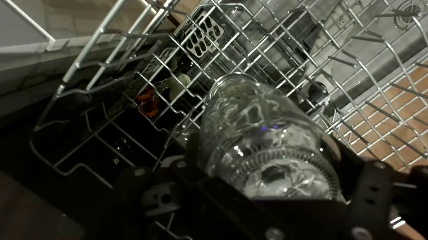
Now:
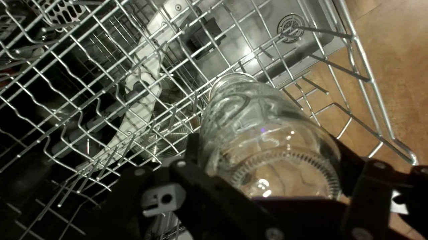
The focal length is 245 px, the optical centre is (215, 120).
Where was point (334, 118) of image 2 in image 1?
out of view
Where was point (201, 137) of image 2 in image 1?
on the gripper
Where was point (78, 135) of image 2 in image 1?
hidden
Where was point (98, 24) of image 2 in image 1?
[284, 32]
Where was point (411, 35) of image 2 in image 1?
out of view
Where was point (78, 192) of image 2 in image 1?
hidden
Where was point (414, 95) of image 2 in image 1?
out of view
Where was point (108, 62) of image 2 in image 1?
hidden
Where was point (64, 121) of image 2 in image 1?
hidden
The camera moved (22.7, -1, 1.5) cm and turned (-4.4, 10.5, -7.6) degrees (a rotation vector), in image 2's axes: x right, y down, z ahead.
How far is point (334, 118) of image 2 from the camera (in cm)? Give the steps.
Same point in image 1: out of view, so can't triangulate
Estimated depth ≈ 110.4 cm
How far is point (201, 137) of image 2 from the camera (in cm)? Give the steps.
Same point in image 1: it moves with the camera, so can't triangulate
Estimated depth ≈ 15.0 cm
